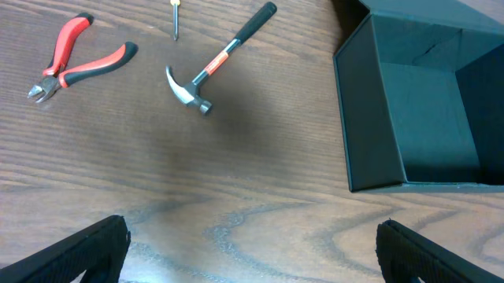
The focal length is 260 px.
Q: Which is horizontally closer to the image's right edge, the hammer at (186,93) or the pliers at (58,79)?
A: the hammer
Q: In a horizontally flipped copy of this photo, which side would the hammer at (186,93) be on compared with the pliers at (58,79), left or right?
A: left
